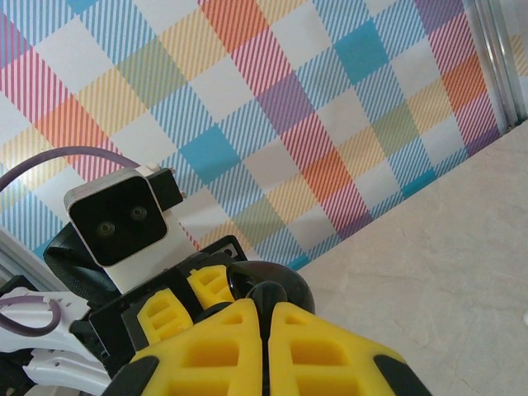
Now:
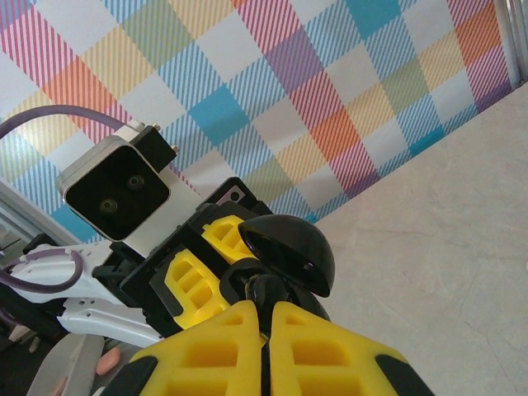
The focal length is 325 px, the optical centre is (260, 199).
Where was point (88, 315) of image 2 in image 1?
[57, 364]
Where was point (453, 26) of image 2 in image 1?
[439, 74]
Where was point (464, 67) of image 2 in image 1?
[453, 112]
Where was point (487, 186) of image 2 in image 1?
[479, 230]
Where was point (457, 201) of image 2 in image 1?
[450, 246]
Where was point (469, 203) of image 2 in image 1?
[462, 248]
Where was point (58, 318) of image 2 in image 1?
[24, 367]
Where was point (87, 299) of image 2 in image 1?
[57, 349]
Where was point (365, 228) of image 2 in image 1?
[356, 272]
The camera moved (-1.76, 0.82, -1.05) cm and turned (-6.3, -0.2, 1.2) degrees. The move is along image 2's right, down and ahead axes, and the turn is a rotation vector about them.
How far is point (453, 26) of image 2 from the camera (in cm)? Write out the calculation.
Match in image 1: (439, 74)
Lens distortion: small
Without the rotation = (439, 74) rotated by (6.3, 0.2, -1.2) degrees = (447, 27)
Parallax in x = 447 - 453 = -6 px, too small to triangulate
Estimated depth ≈ 63.7 cm
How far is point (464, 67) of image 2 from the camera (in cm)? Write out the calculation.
Match in image 1: (453, 112)
Lens distortion: small
Without the rotation = (453, 112) rotated by (6.3, 0.2, -1.2) degrees = (459, 68)
Parallax in x = 459 - 464 = -5 px, too small to triangulate
Estimated depth ≈ 67.9 cm
